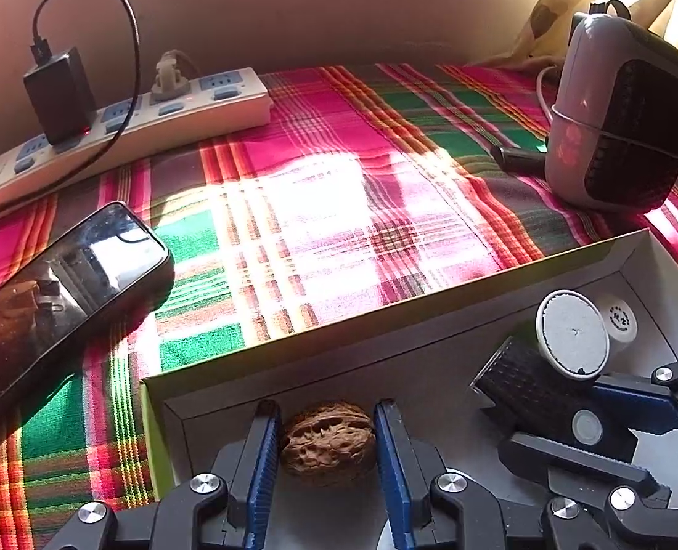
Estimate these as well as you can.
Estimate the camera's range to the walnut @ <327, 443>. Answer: 9.6 cm
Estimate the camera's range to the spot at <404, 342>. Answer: 13.4 cm
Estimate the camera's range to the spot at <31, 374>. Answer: 11.9 cm
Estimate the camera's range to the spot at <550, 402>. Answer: 10.4 cm
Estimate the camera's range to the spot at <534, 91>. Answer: 36.6 cm
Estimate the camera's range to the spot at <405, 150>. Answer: 24.3 cm
